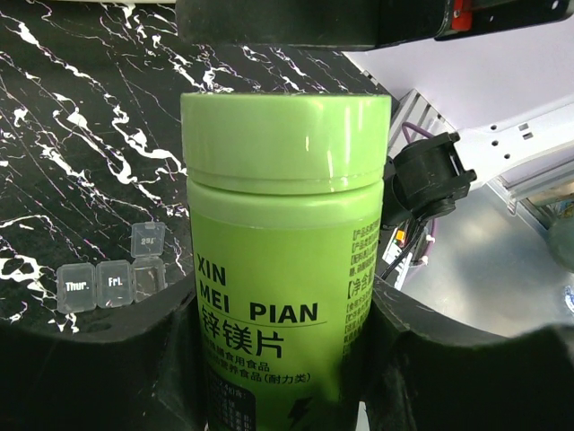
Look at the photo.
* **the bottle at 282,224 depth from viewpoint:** 6.9 cm
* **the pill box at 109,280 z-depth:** 30.1 cm
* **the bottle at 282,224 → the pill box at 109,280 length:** 28.2 cm
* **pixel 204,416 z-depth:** 11.5 cm
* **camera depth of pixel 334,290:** 7.8 cm
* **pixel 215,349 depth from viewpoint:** 8.9 cm
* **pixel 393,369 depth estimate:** 7.8 cm
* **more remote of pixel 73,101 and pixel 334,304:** pixel 73,101
